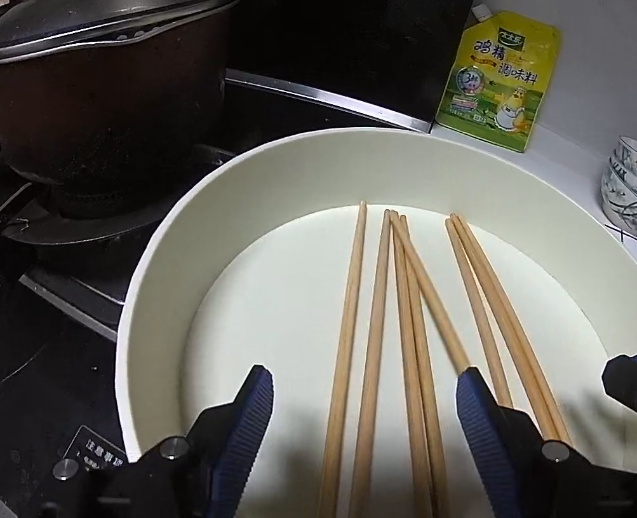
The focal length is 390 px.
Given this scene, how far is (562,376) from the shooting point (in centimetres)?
19.6

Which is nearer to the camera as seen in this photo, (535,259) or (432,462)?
(432,462)

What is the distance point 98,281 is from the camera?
0.228 meters

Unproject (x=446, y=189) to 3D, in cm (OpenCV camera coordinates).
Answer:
(9.2, -5.2, 26.9)

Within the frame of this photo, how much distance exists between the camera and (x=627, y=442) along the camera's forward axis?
0.529ft

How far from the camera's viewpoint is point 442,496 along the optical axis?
14.3cm

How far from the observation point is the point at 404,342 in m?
0.197

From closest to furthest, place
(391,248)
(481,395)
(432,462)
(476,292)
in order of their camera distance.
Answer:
(481,395) < (432,462) < (476,292) < (391,248)

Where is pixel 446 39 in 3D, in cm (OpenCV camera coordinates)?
(13.4, -24.5, 36.3)

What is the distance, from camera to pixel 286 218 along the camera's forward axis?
9.85 inches

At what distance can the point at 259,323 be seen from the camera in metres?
0.199

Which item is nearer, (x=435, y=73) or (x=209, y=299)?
(x=209, y=299)

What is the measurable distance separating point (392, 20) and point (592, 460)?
17.50 inches

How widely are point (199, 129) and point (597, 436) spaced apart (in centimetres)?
31.9

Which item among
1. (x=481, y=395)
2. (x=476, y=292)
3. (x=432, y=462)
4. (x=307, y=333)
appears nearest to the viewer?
(x=481, y=395)

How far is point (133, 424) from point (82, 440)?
4.16 inches

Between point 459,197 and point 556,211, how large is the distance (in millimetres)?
73

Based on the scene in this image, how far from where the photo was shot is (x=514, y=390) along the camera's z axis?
0.610 feet

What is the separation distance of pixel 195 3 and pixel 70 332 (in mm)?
205

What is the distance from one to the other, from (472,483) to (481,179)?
0.202 m

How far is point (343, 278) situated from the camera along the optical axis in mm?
228

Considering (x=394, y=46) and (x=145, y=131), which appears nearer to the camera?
(x=145, y=131)

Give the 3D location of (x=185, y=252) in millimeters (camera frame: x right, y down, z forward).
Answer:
(-63, -4, 177)
